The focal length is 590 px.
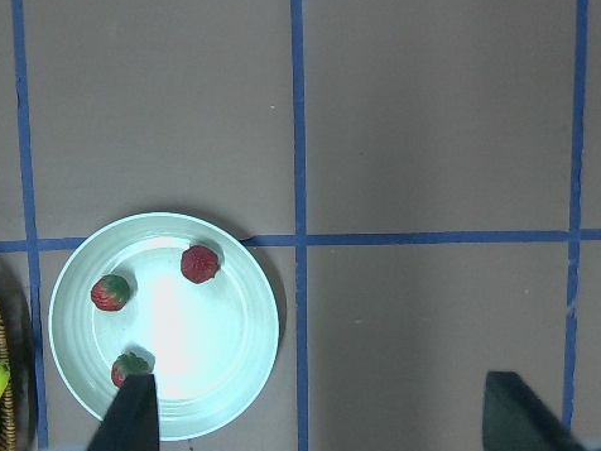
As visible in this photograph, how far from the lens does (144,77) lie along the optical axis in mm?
507

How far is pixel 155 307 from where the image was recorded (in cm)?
51.6

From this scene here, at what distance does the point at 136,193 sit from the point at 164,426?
20.7 centimetres

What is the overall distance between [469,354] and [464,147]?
0.183 meters

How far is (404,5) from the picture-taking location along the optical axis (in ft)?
1.666

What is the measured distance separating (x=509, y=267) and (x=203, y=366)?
28.3cm

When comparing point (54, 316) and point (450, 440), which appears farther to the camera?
point (450, 440)

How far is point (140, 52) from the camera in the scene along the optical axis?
50.6 centimetres

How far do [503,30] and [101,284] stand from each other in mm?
399

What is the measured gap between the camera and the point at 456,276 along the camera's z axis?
0.523 m

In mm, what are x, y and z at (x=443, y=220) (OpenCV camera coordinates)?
(125, -4, 520)

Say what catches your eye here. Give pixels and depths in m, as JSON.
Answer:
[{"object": "plate", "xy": [210, 355], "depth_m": 0.520}]

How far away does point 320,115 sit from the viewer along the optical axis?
0.512 m

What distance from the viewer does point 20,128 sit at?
50.8 cm

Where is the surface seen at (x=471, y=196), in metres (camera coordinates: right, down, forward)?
(0.148, -0.025, 0.519)

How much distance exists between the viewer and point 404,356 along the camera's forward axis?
52.7 centimetres
